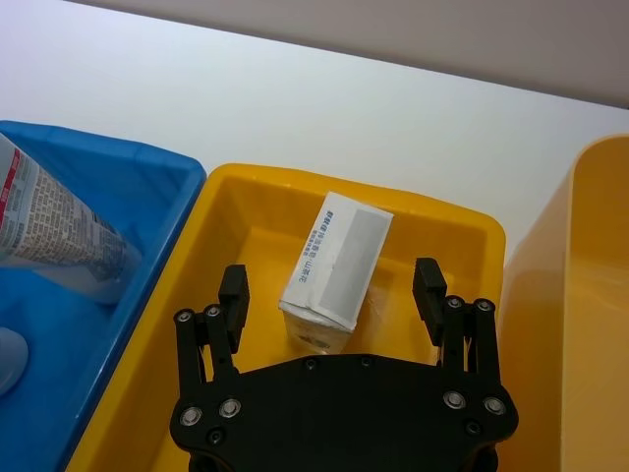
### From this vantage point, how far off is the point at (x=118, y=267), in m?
approx. 0.244 m

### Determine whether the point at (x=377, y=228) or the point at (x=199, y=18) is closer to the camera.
the point at (x=377, y=228)

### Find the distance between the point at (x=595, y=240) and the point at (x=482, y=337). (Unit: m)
approx. 0.152 m

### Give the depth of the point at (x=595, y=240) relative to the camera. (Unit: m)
approx. 0.238 m

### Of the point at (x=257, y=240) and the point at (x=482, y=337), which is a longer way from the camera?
the point at (x=257, y=240)

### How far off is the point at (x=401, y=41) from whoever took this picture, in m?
approx. 0.385 m

